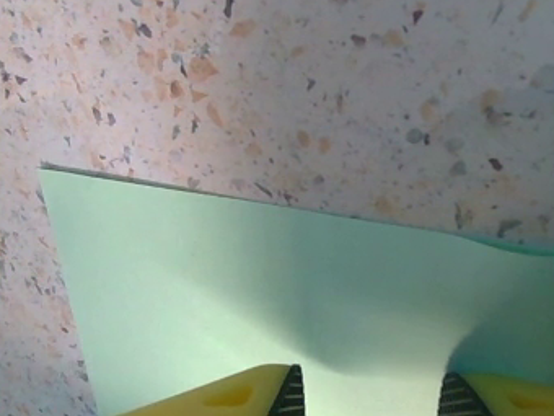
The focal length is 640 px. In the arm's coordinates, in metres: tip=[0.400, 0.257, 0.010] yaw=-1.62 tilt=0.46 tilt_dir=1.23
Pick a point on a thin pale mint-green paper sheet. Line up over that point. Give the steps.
Thin pale mint-green paper sheet: pixel (194, 289)
Where the gripper would land: (390, 382)
Offset right in the picture: about -0.037 m
Offset up in the picture: about 0.006 m
Picture right, in the arm's axes = (cos(yaw), sin(yaw)) = (cos(-1.62), sin(-1.62)) = (-0.049, -0.999)
Picture up, in the arm's axes = (-sin(yaw), cos(yaw)) = (0.999, -0.049)
Move = offset right * picture right + offset up * picture up = -0.037 * (-0.049, -0.999) + 0.006 * (0.999, -0.049) = (0.008, 0.037) m
Goal = tip + move = (0.400, 0.257) + (0.008, 0.037) = (0.408, 0.294) m
Distance to move = sqrt(0.008^2 + 0.037^2) = 0.038 m
Lined up before the move (within 0.02 m)? 0.038 >= 0.02, so no
